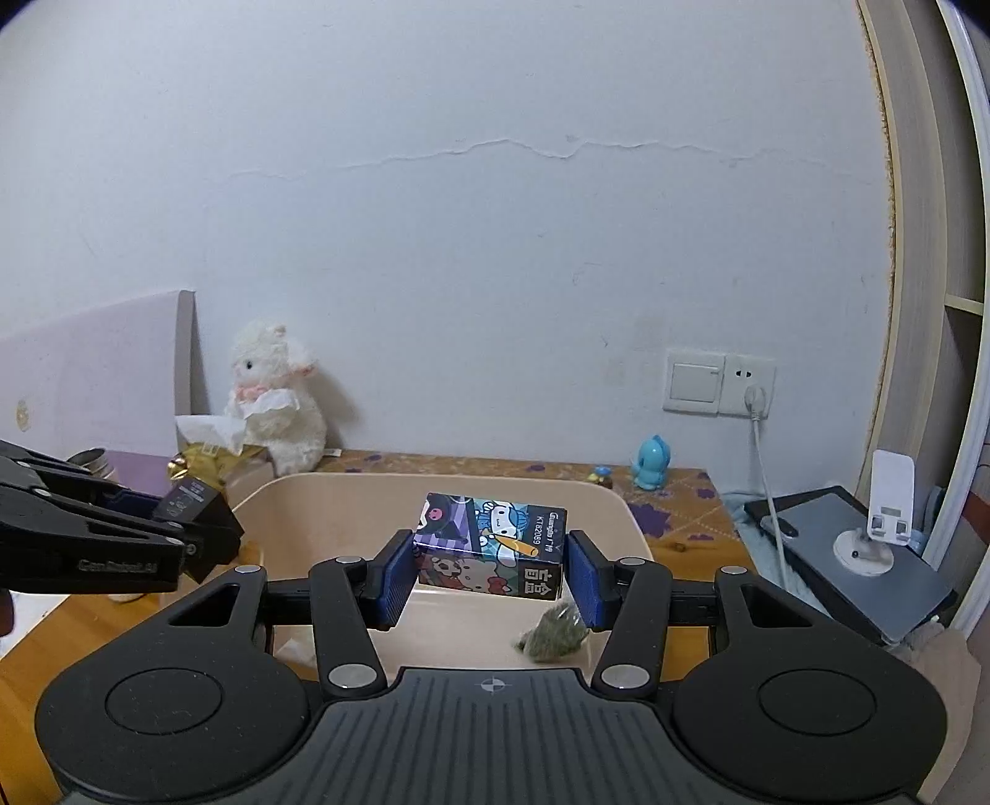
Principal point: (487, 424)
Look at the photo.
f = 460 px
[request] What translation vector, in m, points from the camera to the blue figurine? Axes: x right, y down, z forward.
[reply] (0.213, 0.038, 0.589)
